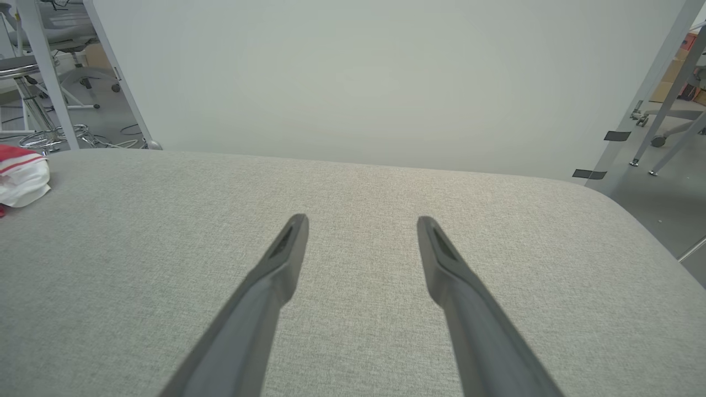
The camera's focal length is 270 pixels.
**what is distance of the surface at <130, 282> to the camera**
About 25.1 cm

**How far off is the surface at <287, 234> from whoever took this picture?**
About 9.3 cm

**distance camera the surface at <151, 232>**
About 30.5 cm

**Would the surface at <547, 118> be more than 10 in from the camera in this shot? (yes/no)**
Yes

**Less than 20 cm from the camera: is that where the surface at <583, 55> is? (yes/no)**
No

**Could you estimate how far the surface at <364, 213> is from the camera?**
About 33.7 cm

